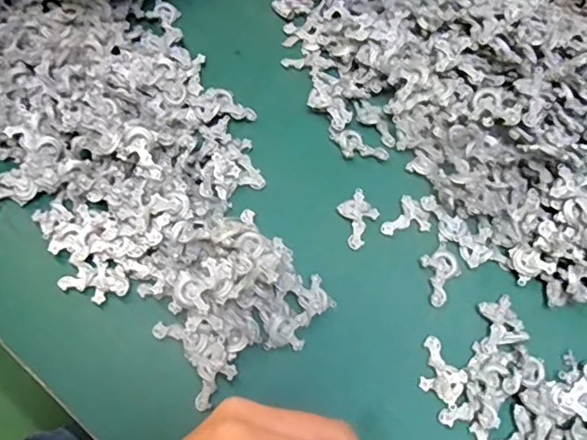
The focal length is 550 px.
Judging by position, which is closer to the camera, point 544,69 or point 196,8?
point 544,69

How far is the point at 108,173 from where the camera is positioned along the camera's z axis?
43.0 centimetres

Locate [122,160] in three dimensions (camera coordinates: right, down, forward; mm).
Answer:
(-136, -47, 433)

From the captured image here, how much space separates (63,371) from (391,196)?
11.63 inches

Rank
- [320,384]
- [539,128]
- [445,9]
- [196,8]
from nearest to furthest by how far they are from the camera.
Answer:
[320,384], [539,128], [445,9], [196,8]

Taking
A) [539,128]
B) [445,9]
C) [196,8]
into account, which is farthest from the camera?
[196,8]

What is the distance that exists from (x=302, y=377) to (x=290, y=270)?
0.079 meters

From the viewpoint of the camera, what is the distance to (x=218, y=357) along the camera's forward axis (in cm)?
38.7

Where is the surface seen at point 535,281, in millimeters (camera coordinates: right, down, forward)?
(189, 48, 444)

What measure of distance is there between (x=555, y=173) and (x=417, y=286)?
0.147 metres

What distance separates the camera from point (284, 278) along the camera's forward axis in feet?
1.360

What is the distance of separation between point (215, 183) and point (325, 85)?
0.136 m

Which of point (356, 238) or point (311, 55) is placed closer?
point (356, 238)

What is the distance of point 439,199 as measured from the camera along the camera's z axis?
457 mm

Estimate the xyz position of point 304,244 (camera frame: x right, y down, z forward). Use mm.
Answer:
(9, 20, 447)

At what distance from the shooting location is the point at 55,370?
1.341ft

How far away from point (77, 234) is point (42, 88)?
0.435 ft

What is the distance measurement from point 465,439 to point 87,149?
1.176 ft

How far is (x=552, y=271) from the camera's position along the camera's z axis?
432mm

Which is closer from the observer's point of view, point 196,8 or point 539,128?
point 539,128

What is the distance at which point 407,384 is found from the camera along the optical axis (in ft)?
1.315

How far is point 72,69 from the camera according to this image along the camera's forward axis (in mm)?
471

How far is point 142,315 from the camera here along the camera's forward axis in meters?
0.413
